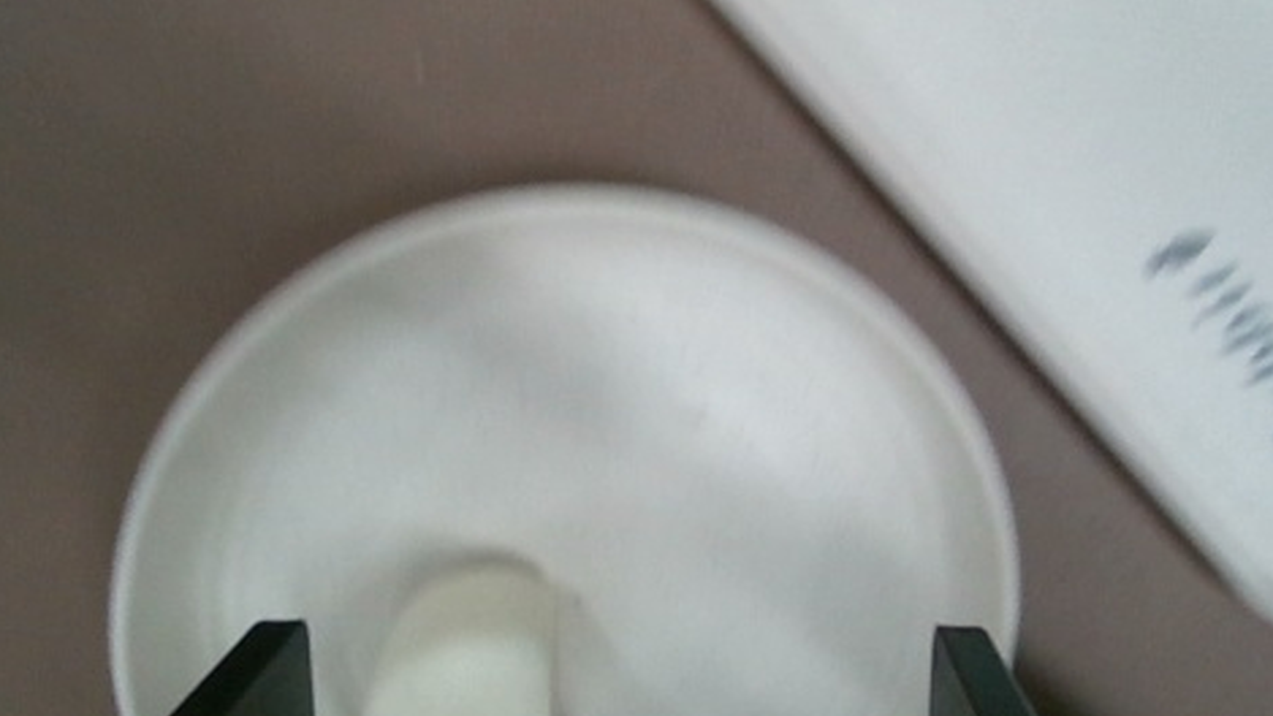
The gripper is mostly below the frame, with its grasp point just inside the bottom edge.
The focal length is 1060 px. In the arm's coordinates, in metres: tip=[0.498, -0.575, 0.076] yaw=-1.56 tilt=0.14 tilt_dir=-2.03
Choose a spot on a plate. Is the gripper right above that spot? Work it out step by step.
Plate: pixel (633, 394)
Spot straight below the gripper: (598, 506)
Gap right in the image ≈ 0.009 m
Gap up in the image ≈ 0.027 m
Image right, in the arm's axes = (cos(yaw), sin(yaw)) = (cos(-1.56), sin(-1.56)) = (0.011, -1.000)
Image up, in the arm's axes = (-sin(yaw), cos(yaw)) = (1.000, 0.011)
Move = gap right × image right + gap up × image up = 0.009 × (0.011, -1.000) + 0.027 × (1.000, 0.011) = (0.027, -0.009) m
Target = tip + move = (0.498, -0.575) + (0.027, -0.009) = (0.525, -0.584) m
Length of the move = √(0.027² + (-0.009)²) = 0.028 m
Lined up (within 0.02 m)? 0.028 ≥ 0.02, so no
